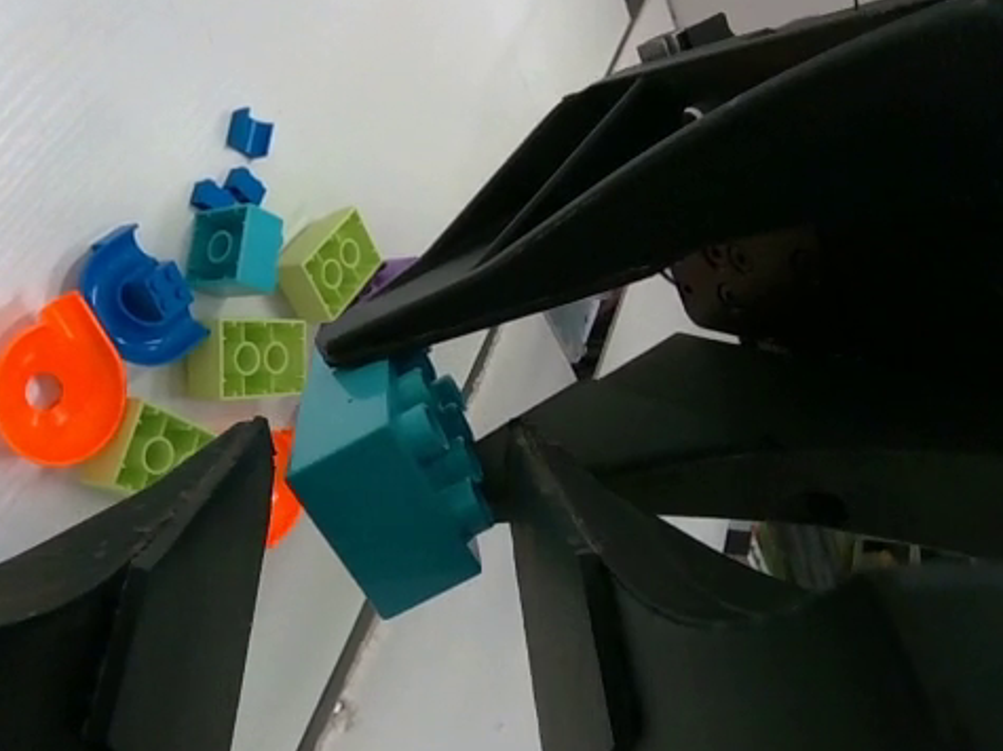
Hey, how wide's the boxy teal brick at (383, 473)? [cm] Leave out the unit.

3

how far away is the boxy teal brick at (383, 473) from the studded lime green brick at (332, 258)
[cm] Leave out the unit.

25

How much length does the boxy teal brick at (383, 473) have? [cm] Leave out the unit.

4

